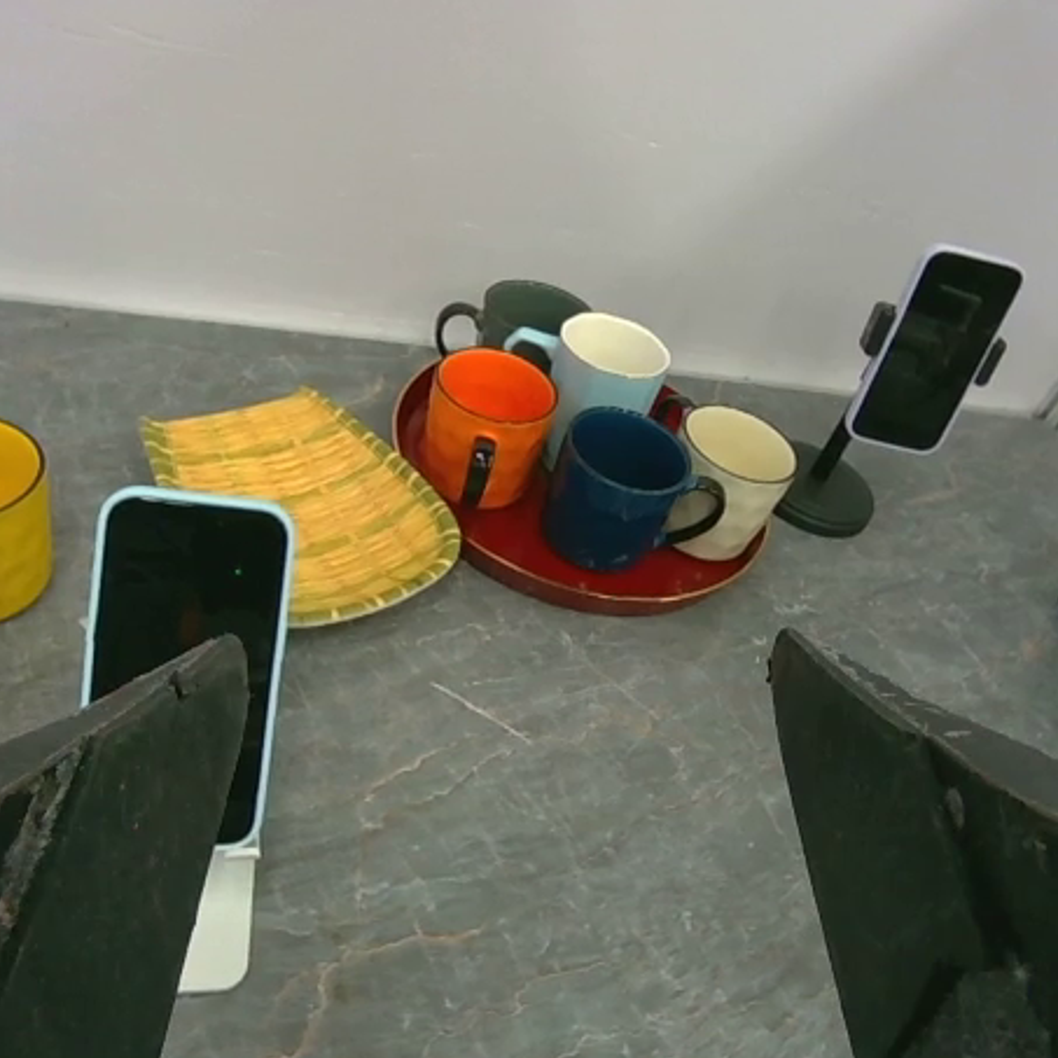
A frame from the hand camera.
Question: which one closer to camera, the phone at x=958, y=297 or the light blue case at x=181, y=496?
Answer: light blue case

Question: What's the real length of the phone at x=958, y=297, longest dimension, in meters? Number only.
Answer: 0.148

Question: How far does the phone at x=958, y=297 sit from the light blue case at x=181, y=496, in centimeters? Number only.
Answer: 53.4

